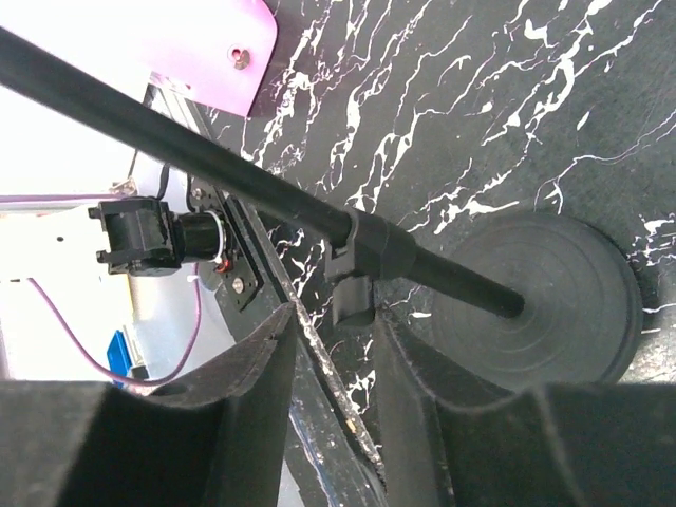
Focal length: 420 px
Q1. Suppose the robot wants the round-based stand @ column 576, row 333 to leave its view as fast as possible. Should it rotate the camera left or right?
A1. Left.

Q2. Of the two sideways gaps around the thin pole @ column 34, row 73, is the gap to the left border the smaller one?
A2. Yes.

